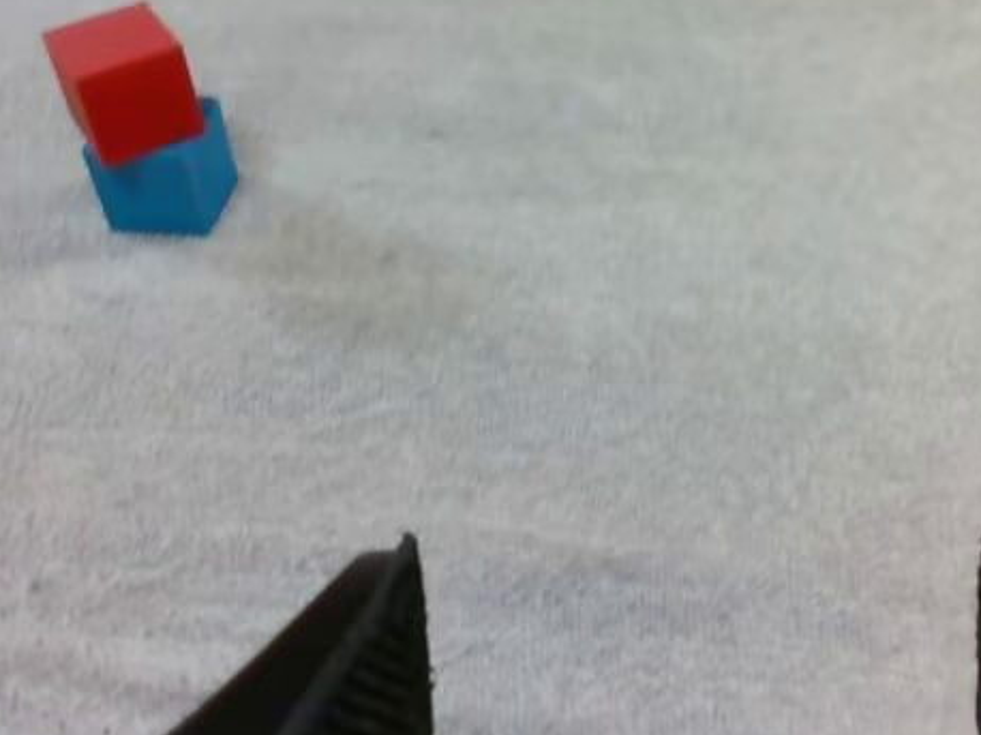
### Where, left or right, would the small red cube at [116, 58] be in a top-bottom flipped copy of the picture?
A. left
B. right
A. left

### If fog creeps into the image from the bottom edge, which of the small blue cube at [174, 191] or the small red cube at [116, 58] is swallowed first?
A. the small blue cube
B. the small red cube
A. the small blue cube

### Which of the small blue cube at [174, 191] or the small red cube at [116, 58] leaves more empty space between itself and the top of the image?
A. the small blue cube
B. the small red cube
A. the small blue cube

